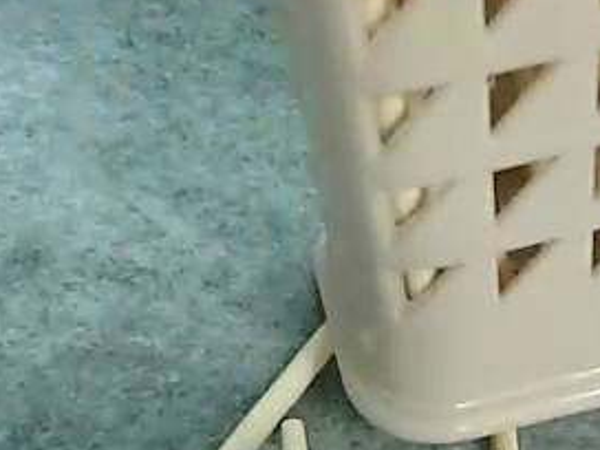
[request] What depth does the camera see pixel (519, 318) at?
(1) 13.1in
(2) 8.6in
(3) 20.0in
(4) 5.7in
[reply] 4
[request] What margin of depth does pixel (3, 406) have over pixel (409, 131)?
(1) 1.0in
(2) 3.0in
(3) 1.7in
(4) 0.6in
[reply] 2
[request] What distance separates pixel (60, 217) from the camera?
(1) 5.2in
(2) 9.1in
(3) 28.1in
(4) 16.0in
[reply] 2
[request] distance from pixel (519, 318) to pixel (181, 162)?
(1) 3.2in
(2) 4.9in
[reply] 2
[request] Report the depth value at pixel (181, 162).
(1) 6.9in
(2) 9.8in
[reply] 2
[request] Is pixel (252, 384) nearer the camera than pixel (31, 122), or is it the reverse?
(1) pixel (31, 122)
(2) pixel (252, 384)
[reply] 2
